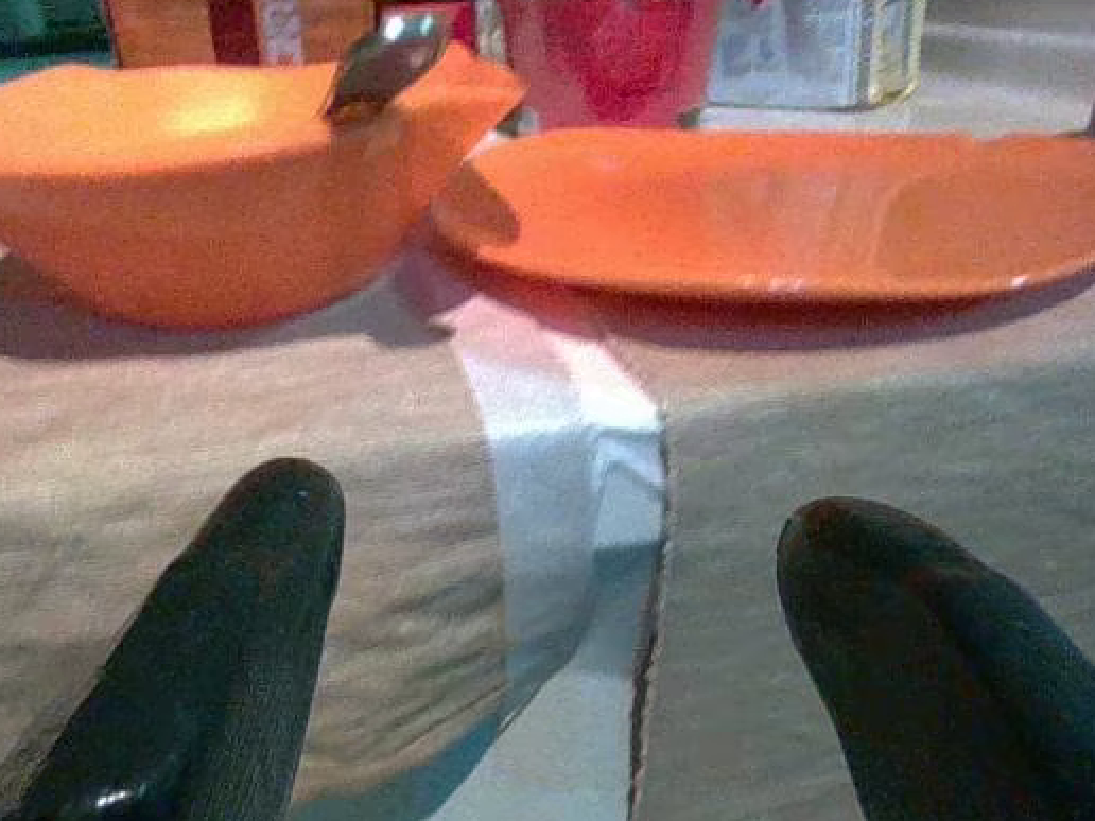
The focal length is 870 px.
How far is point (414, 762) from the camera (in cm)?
23.1
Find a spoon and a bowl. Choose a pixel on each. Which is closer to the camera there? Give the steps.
Spoon: at (400, 51), depth ≈ 16.3 cm
Bowl: at (607, 41), depth ≈ 43.5 cm
Comparison: 16.3 < 43.5
Closer to the camera: spoon
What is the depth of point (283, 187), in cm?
20.0
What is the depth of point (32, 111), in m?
0.30
